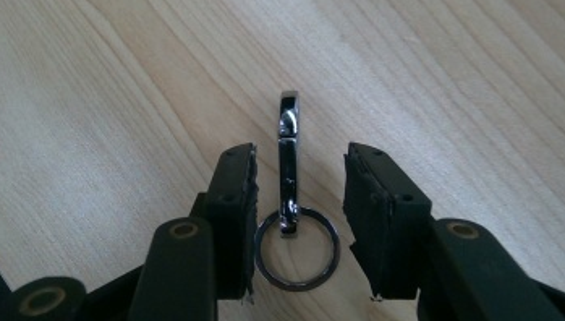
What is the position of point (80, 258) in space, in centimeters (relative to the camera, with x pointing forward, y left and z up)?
(12.8, 7.5, -3.6)

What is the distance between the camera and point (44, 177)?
0.13 metres

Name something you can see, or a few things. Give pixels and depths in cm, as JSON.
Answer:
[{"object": "key clip", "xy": [288, 156], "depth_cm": 10.9}]

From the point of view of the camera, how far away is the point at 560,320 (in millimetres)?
50

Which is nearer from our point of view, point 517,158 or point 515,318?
point 515,318

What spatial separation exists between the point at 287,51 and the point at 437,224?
0.09 m

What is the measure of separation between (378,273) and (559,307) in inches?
1.23

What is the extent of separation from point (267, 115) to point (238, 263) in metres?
0.07

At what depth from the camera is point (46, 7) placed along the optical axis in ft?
0.45

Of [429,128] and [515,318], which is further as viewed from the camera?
[429,128]

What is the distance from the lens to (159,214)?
12.8 centimetres

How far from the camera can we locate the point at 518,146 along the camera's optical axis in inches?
4.95

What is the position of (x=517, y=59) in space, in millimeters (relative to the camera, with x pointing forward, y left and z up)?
(128, -85, 37)

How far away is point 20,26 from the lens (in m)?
0.14

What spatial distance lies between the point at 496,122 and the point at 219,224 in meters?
0.11

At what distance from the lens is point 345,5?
13.1cm

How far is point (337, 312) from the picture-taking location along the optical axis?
0.12 m
